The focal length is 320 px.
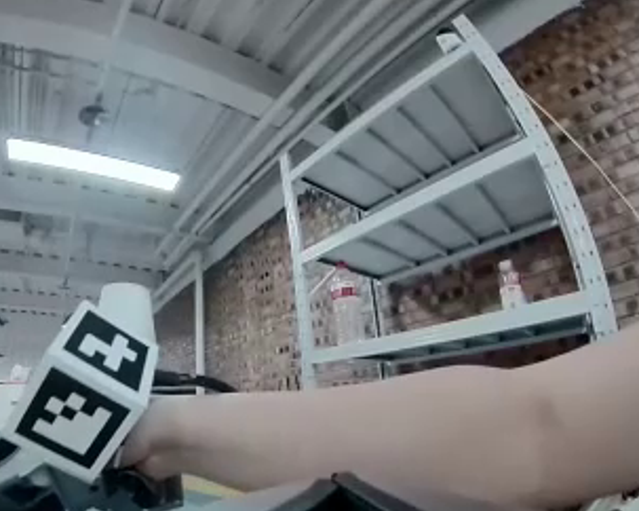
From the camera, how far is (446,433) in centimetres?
13.3

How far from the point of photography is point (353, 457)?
5.48 inches

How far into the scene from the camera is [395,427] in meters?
0.142

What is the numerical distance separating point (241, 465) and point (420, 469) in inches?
3.67

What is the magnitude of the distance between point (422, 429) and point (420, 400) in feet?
0.051

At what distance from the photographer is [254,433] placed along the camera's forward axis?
0.499ft

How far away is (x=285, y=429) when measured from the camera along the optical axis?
0.152 meters

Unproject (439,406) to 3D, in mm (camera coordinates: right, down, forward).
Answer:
(60, 68, 143)

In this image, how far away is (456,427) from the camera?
0.436 ft

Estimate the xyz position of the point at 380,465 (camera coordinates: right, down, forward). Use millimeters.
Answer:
(34, 95, 133)

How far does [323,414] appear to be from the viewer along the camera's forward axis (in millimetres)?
157

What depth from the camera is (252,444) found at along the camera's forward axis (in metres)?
0.149

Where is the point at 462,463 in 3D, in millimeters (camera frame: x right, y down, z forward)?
(69, 86, 123)

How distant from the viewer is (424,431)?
0.136 meters
